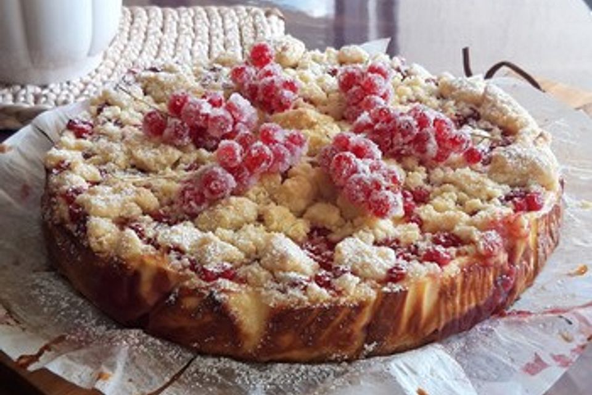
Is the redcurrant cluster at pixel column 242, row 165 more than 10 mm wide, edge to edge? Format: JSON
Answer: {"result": true}
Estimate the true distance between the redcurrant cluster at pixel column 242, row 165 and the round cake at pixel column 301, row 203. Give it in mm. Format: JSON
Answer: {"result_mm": 35}
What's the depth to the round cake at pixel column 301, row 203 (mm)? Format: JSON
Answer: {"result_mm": 869}
